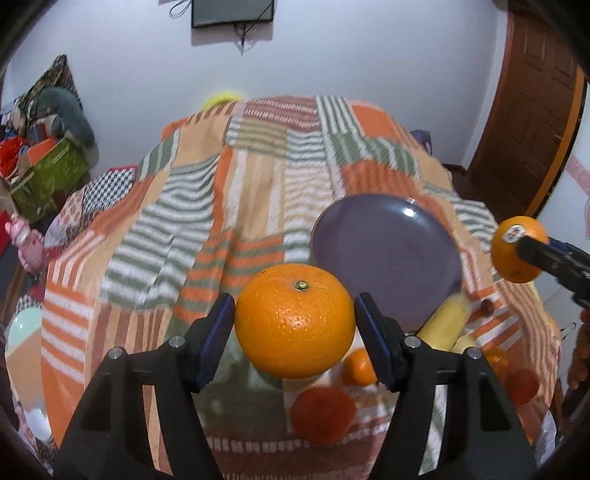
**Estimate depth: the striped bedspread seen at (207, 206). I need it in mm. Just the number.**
309

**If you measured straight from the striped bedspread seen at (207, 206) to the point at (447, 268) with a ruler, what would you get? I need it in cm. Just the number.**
33.6

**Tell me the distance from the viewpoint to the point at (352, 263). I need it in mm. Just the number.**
249

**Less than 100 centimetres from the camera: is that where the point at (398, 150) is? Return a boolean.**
true

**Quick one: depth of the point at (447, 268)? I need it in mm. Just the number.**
236

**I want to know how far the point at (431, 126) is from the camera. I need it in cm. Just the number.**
137.8

